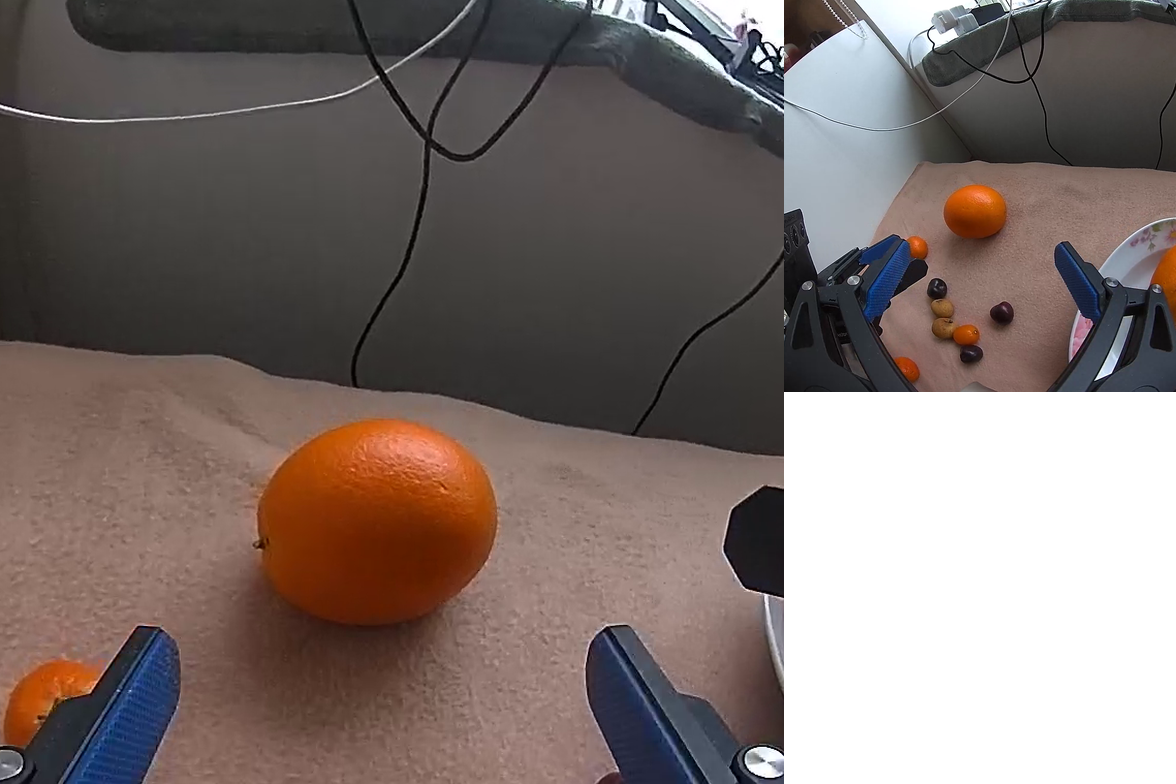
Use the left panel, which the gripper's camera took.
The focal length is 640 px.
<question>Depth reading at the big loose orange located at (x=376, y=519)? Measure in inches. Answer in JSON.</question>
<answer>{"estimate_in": 6.8}</answer>
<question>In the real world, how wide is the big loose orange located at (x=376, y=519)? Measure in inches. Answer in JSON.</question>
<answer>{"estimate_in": 2.9}</answer>
